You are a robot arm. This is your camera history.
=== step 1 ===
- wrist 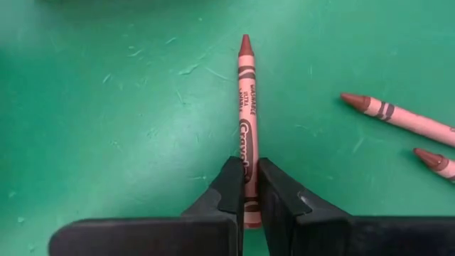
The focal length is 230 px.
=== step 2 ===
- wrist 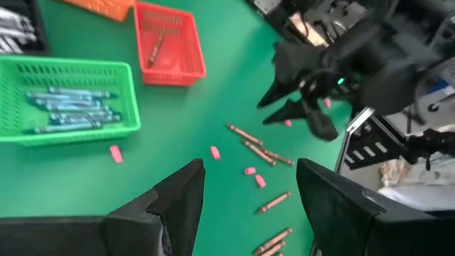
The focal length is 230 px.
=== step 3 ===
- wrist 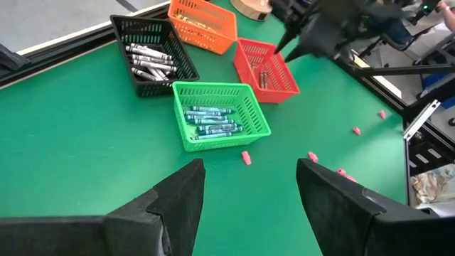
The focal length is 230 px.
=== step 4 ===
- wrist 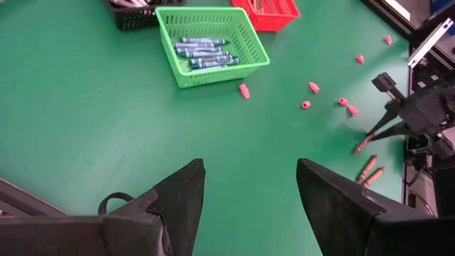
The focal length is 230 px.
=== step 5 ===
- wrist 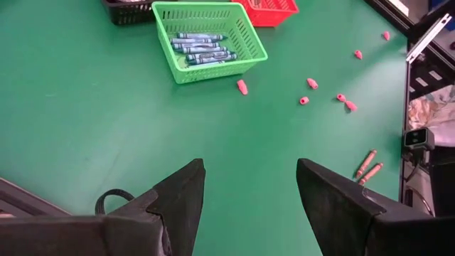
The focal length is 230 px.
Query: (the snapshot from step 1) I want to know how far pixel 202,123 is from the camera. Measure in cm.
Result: 10.1 centimeters
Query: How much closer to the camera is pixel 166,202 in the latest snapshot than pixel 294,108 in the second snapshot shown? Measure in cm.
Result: 29.2 centimeters
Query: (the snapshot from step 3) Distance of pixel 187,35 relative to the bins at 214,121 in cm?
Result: 21.8 centimeters
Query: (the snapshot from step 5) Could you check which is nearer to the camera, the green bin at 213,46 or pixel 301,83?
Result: The green bin at 213,46
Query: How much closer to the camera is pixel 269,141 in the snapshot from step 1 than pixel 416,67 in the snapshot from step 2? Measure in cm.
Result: 13.2 centimeters
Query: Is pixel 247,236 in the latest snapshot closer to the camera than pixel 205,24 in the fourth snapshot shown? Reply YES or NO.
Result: YES
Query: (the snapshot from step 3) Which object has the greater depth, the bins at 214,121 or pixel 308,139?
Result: Pixel 308,139
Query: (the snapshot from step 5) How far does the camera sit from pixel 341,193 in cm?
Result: 7.0 centimeters
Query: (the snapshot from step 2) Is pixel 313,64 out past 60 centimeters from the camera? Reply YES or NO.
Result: NO
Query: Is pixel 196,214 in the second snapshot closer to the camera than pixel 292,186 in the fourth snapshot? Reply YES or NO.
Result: YES
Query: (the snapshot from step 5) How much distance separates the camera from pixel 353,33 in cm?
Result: 61.8 centimeters
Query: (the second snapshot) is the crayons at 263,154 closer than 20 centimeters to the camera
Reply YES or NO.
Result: NO
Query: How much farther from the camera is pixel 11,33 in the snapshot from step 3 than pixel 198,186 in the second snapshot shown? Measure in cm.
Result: 114.7 centimeters
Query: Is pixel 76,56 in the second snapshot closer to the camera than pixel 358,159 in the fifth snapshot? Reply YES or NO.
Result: YES
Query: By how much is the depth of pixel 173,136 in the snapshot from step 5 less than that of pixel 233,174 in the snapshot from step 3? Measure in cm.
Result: 7.2 centimeters
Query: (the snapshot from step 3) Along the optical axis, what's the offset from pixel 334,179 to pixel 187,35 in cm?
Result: 42.5 centimeters
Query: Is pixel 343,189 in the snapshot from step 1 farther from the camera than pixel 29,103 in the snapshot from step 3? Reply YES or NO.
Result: NO
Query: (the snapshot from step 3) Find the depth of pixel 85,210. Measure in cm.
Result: 28.4 centimeters
